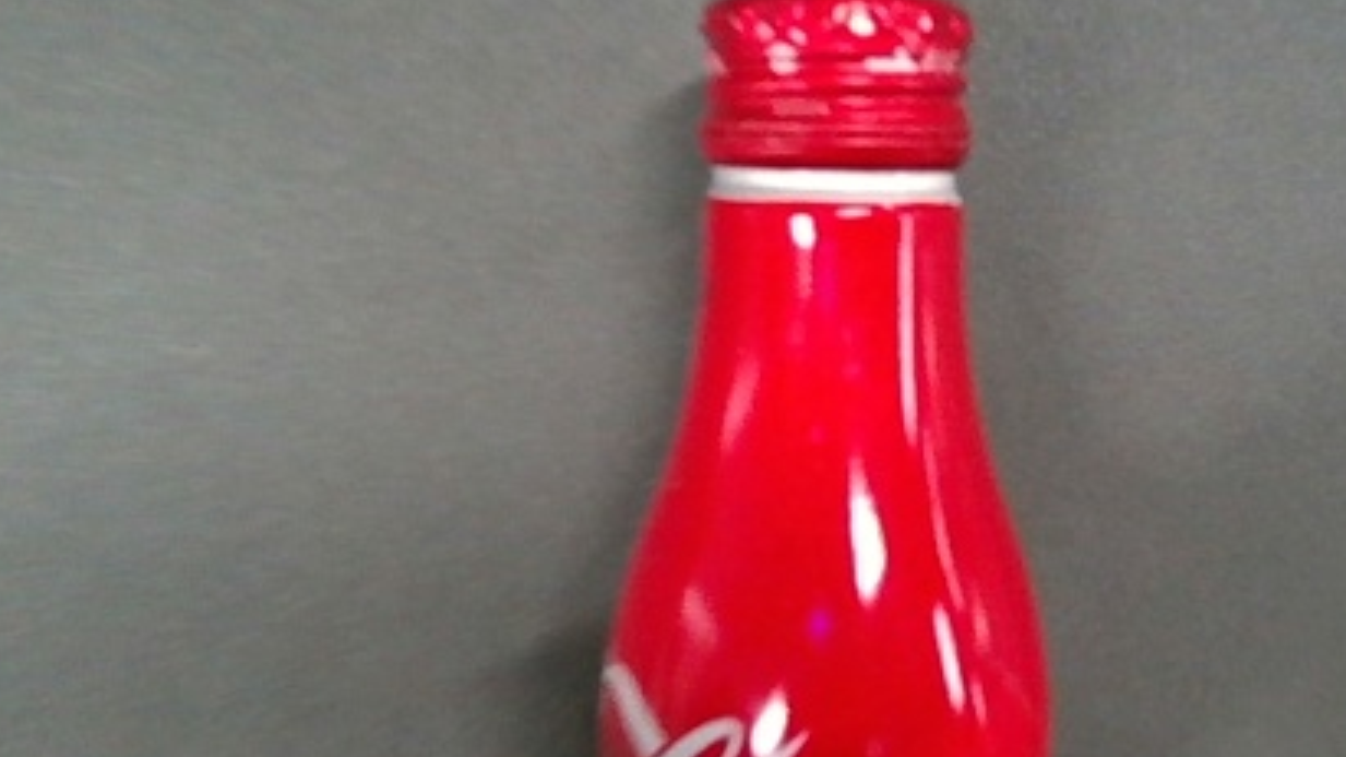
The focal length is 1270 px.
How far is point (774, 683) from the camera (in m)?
0.118
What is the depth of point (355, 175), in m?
0.146
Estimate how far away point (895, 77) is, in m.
0.118
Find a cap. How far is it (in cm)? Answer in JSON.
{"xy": [833, 73], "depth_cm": 11.7}
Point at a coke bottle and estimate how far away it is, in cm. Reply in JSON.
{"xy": [823, 752], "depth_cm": 11.7}
